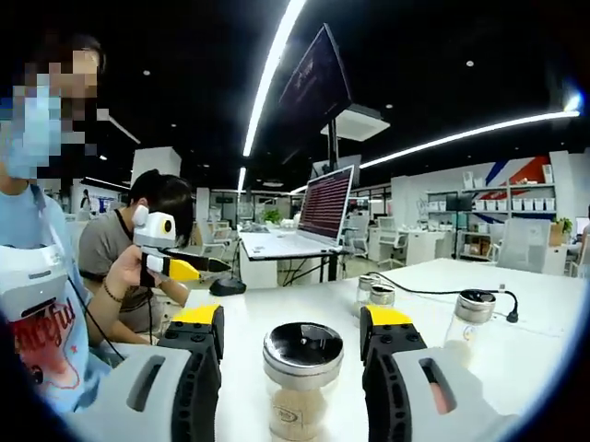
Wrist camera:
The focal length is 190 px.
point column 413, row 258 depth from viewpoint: 293.8 cm.
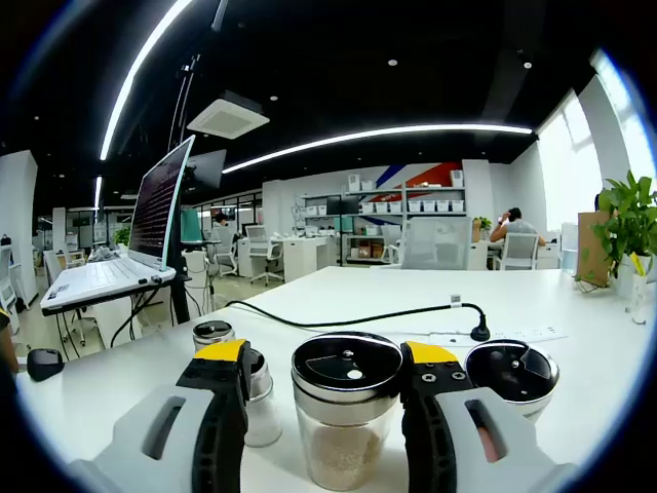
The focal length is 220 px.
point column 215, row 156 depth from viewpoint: 149.5 cm.
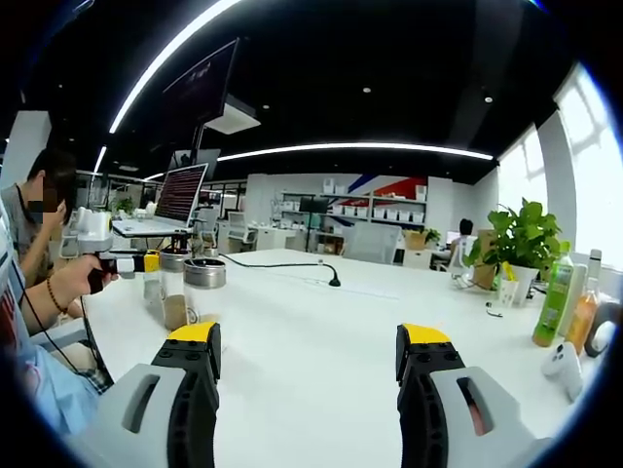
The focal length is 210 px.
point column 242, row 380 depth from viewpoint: 18.1 cm.
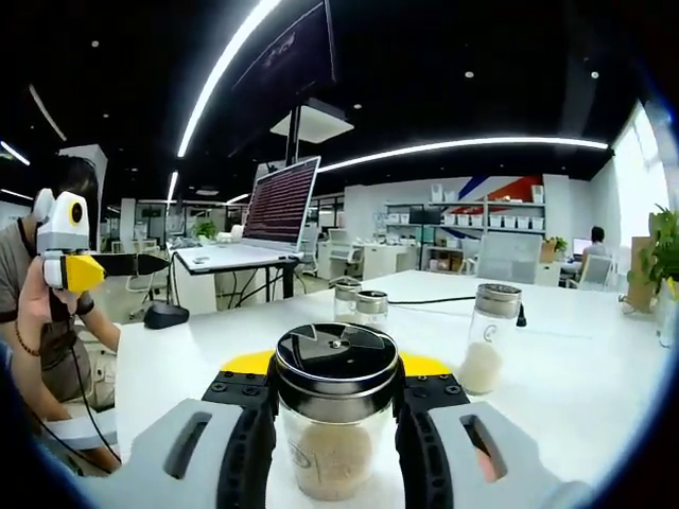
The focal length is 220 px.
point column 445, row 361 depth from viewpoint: 26.8 cm.
